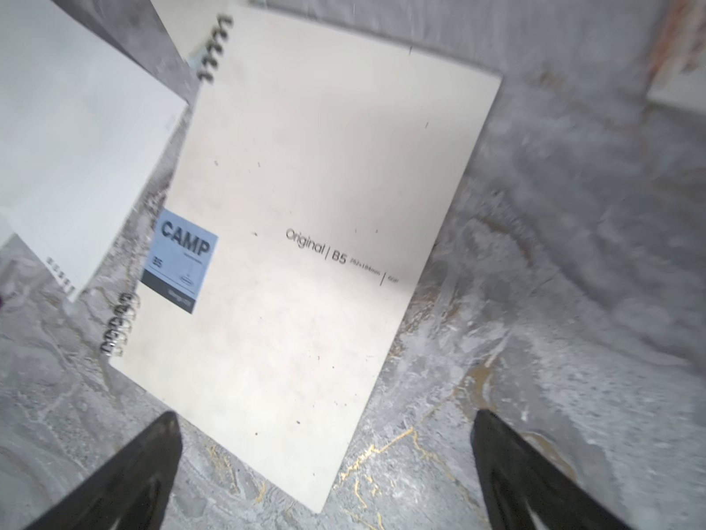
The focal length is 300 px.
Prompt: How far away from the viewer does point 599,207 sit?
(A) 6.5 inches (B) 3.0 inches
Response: A

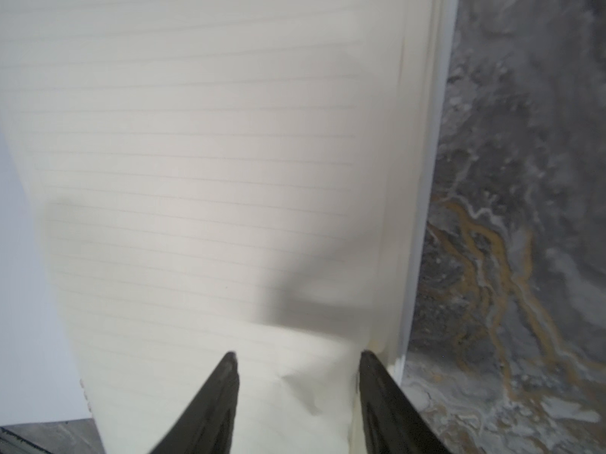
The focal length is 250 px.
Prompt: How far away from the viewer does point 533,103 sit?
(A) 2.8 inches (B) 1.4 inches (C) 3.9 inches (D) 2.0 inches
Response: A

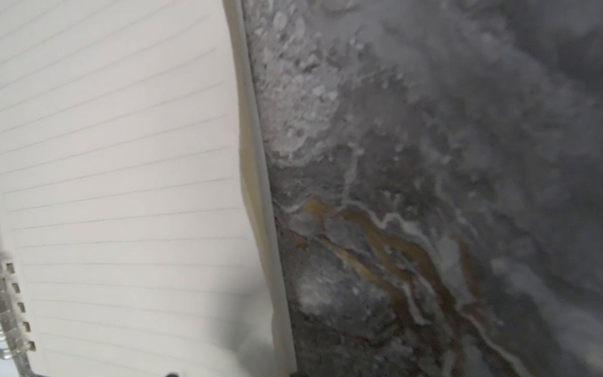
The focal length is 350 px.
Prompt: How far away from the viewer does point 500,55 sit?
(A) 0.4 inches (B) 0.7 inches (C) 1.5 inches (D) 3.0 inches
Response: D

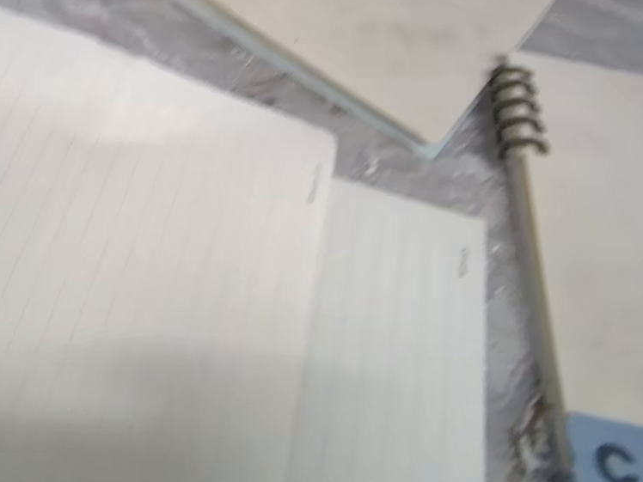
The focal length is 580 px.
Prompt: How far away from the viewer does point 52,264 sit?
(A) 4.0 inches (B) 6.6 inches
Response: B

